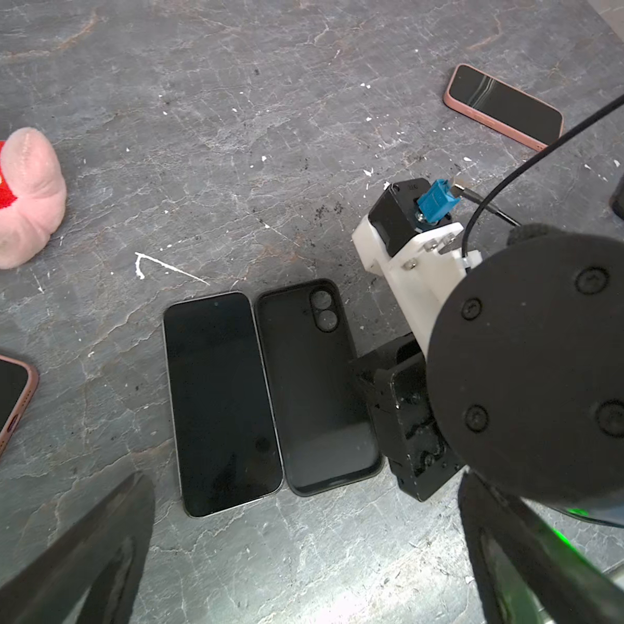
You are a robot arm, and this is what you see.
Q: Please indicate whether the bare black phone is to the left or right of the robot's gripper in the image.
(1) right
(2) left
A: 2
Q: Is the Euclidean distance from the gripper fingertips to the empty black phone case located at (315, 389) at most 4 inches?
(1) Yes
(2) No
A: 2
